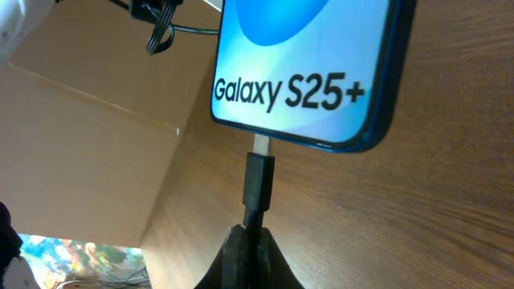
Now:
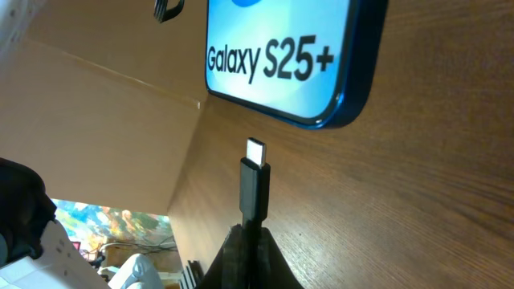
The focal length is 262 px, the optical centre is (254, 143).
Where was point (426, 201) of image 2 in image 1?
[417, 229]
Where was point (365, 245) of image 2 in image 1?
[357, 275]
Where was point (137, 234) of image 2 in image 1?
[101, 270]
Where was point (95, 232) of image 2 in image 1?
[52, 269]
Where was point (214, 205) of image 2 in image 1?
[193, 235]
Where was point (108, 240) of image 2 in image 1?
[66, 277]
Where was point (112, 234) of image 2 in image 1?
[71, 271]
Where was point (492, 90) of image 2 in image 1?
[469, 123]
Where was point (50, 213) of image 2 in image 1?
[15, 248]
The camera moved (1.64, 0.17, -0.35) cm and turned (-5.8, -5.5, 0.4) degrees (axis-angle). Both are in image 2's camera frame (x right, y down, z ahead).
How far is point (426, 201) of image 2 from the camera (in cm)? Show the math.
Match in image 1: (417, 229)
Lens distortion: small
Without the rotation = (417, 229) rotated by (5.8, 5.5, -0.4) degrees = (449, 204)
Shift in x = 449 − 426 = 23 px
Pixels from centre = 449 − 254 = 195 px
Depth = (focal length × move right − pixels from centre × move ahead) ÷ shift = (262 × 1.64 − 195 × (-0.35)) ÷ 23 = (429.68 − (-68.25)) ÷ 23 = 497.93 ÷ 23 = 21.6 cm
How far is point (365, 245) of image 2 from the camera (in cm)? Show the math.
Match in image 1: (357, 275)
Lens distortion: small
Without the rotation = (357, 275) rotated by (5.8, 5.5, -0.4) degrees = (383, 247)
Shift in x = 383 − 365 = 18 px
Pixels from centre = 383 − 254 = 129 px
Depth = (focal length × move right − pixels from centre × move ahead) ÷ shift = (262 × 1.64 − 129 × (-0.35)) ÷ 18 = (429.68 − (-45.15)) ÷ 18 = 474.83 ÷ 18 = 26.4 cm
